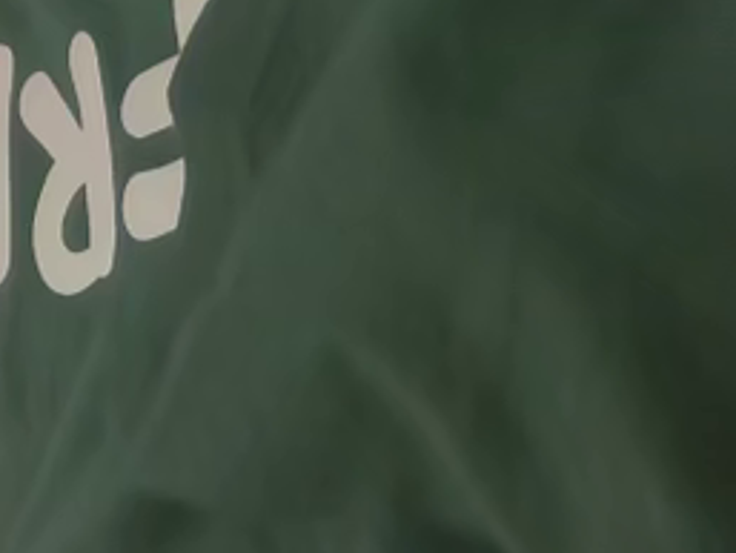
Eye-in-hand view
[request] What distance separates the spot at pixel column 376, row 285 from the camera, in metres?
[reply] ~0.253 metres
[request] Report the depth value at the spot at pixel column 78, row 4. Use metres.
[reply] ~0.356 metres
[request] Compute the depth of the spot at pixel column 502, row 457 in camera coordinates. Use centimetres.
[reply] ~23.6 centimetres
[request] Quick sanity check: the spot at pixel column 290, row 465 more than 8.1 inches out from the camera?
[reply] yep
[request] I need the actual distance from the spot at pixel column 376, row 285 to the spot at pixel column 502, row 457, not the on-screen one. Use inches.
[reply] ~1.3 inches
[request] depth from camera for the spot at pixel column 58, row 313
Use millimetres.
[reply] ~356 millimetres
